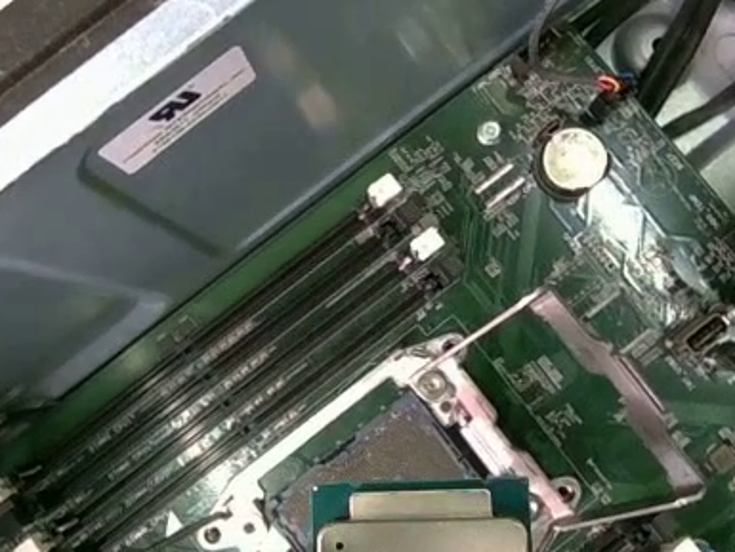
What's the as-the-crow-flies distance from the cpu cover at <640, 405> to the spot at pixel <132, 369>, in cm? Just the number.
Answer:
15.9
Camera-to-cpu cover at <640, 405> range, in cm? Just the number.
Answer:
23.2
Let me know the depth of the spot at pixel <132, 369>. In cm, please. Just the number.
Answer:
23.9
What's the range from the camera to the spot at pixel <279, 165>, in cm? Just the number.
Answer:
19.7
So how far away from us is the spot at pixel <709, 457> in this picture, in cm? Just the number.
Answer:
23.0
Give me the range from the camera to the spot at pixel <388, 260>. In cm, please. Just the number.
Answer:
23.6
